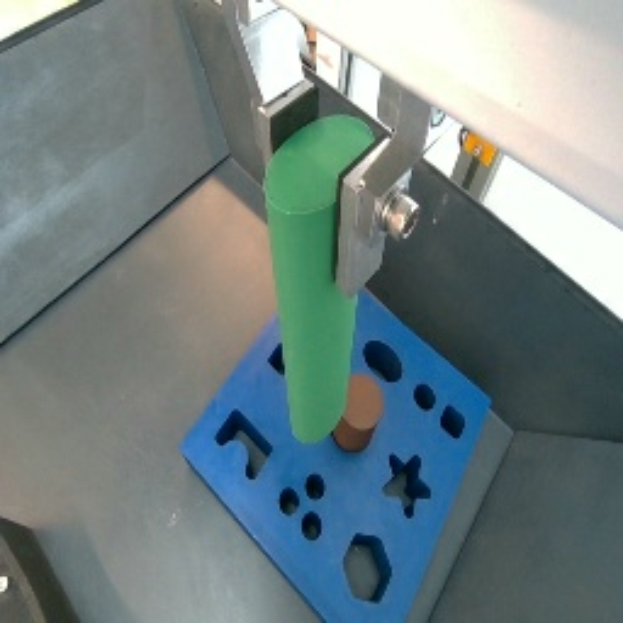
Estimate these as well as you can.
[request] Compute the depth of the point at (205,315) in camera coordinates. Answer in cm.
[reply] roughly 47.9 cm
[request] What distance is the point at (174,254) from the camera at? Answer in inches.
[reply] roughly 20.2 in
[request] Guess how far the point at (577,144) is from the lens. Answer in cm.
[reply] roughly 6.0 cm
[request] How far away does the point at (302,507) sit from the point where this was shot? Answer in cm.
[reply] roughly 34.8 cm
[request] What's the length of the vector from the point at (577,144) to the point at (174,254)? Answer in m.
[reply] roughly 0.506 m
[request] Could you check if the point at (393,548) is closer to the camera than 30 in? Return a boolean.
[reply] true
